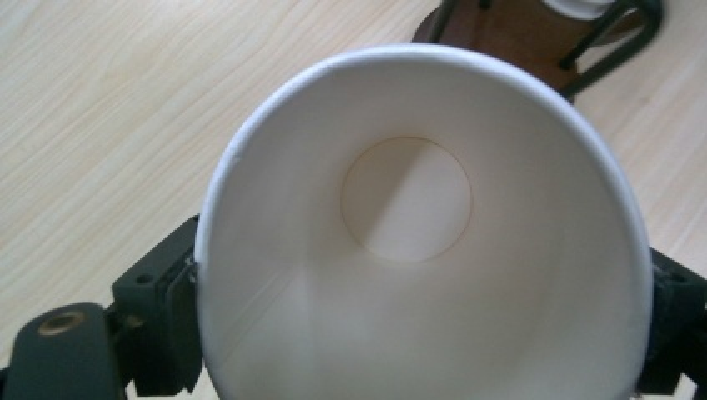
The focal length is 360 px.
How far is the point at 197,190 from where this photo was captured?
21.8 centimetres

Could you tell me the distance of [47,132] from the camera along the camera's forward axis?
222 millimetres

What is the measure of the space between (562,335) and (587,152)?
0.04 meters

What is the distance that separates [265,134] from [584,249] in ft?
0.21

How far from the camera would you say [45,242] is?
0.21 meters

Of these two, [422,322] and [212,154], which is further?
[212,154]

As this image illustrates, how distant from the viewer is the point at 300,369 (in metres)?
0.09

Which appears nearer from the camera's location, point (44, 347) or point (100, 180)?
point (44, 347)

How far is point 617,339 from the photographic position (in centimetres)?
6.3

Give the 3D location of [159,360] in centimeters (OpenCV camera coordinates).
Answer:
(-3.4, 2.8, 6.3)

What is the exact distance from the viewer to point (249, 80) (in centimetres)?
23.1

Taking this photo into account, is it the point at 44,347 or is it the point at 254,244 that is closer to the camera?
the point at 44,347

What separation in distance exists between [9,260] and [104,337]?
0.23 m

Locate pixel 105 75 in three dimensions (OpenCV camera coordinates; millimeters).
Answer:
(-158, -80, 229)

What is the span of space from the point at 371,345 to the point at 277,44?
0.20 meters

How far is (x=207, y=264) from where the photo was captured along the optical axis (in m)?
0.07

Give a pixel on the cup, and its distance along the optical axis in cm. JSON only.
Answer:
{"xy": [417, 242], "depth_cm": 15.3}

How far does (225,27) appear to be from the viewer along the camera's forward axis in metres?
0.24
